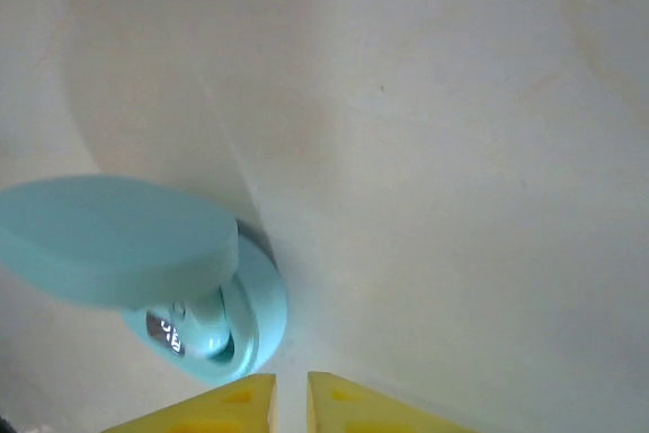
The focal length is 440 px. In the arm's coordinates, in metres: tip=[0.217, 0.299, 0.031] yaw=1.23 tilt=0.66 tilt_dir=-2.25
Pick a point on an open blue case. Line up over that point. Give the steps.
Open blue case: pixel (267, 306)
Going straight down, the gripper lands at: (337, 358)
Error right in the image ≈ -0.013 m
Error up in the image ≈ 0.015 m
Image right, in the arm's axes = (cos(yaw), sin(yaw)) = (cos(1.23), sin(1.23)) = (0.334, 0.942)
Image up, in the arm's axes = (-sin(yaw), cos(yaw)) = (-0.942, 0.334)
Move = error right × image right + error up × image up = -0.013 × (0.334, 0.942) + 0.015 × (-0.942, 0.334) = (-0.018, -0.007) m
Goal = tip + move = (0.217, 0.299) + (-0.018, -0.007) = (0.199, 0.292) m
Distance to move = √((-0.018)² + (-0.007)²) = 0.019 m
Already lined up (within 0.02 m)? 0.019 < 0.02, so yes
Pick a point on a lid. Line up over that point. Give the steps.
Lid: pixel (109, 242)
Going straight down, the gripper lands at: (337, 358)
Error right in the image ≈ -0.022 m
Error up in the image ≈ 0.036 m
Image right, in the arm's axes = (cos(yaw), sin(yaw)) = (cos(1.23), sin(1.23)) = (0.334, 0.942)
Image up, in the arm's axes = (-sin(yaw), cos(yaw)) = (-0.942, 0.334)
Move = error right × image right + error up × image up = -0.022 × (0.334, 0.942) + 0.036 × (-0.942, 0.334) = (-0.041, -0.009) m
Goal = tip + move = (0.217, 0.299) + (-0.041, -0.009) = (0.176, 0.290) m
Distance to move = √((-0.041)² + (-0.009)²) = 0.042 m
Already lined up (within 0.02 m)? 0.042 ≥ 0.02, so no
